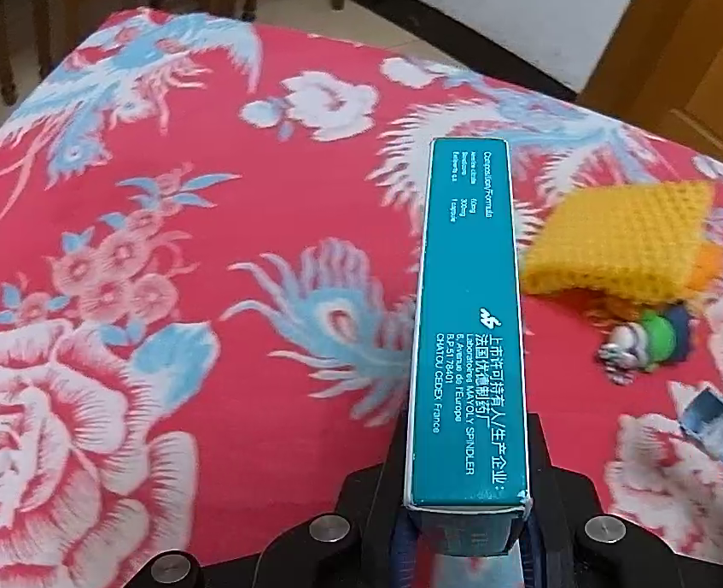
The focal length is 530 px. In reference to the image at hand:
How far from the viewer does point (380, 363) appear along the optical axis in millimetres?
197

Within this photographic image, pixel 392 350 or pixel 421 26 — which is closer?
pixel 392 350

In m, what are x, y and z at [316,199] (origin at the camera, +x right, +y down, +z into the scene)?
(-0.022, -0.044, 0.246)

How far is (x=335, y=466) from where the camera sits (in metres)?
0.169

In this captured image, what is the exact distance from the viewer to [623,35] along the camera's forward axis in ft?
3.807

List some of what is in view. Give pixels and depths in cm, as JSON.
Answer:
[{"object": "bench", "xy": [59, 237], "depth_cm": 20.4}, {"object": "teal medicine box", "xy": [469, 322], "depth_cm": 9.3}]

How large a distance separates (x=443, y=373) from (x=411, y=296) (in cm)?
13.2

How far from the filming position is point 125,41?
30.8 centimetres

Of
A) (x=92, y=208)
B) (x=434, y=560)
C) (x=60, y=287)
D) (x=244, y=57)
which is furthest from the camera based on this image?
(x=244, y=57)

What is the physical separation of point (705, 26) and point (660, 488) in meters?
1.541

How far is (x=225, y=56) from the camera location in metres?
0.314

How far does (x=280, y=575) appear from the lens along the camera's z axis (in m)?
0.069

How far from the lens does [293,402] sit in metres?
0.181

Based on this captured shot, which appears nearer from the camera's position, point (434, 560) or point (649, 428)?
point (434, 560)

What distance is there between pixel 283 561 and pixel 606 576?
0.160ft

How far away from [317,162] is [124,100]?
12.5 centimetres

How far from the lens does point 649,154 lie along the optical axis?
35.6 cm

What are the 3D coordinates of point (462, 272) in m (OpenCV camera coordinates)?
(0.019, -0.004, 0.100)
